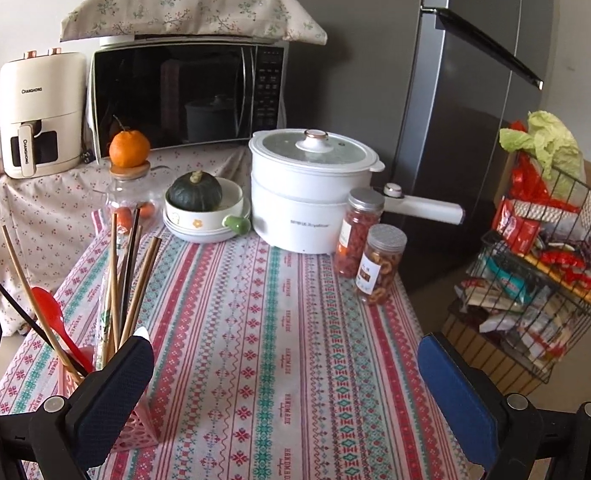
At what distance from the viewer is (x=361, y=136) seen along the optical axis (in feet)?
2.631

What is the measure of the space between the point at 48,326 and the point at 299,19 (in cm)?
76.9

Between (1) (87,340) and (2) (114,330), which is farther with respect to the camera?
(1) (87,340)

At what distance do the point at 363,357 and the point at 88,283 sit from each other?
0.456m

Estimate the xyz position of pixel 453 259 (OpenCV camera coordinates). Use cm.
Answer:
(61.5, 7.7, 110.2)

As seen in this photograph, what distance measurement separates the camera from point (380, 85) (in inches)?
27.47

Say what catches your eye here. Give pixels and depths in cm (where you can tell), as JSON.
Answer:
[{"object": "green squash", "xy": [202, 207], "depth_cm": 54.9}, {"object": "red spoon", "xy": [50, 316], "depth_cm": 21.9}, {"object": "white electric pot", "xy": [308, 190], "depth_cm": 49.8}, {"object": "orange", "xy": [130, 148], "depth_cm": 51.1}, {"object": "wire rack", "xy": [540, 261]}, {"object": "basket", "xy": [135, 430], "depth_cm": 22.6}]

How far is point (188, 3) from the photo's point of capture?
48.4 centimetres

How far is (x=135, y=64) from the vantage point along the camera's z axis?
0.520 m

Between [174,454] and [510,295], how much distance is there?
2.092 ft

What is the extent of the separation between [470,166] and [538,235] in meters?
0.451

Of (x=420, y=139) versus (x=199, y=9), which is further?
(x=420, y=139)

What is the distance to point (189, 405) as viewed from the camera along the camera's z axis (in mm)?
309

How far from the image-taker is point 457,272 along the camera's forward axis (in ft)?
3.821

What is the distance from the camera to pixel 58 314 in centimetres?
23.0

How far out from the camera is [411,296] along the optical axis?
99.1cm

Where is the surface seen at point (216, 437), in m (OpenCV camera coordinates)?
(-0.085, 0.215, 0.280)

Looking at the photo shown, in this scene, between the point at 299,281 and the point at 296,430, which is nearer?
the point at 296,430
